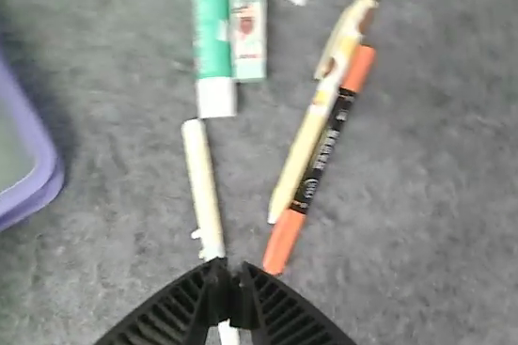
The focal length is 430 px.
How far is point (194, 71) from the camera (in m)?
0.240
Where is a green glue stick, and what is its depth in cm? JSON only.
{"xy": [216, 92], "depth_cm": 22.9}
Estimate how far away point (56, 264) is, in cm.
25.7
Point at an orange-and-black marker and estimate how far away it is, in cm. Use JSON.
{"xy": [288, 227], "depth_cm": 25.1}
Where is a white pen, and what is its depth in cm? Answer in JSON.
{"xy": [209, 231], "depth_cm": 25.2}
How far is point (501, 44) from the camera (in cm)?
23.9
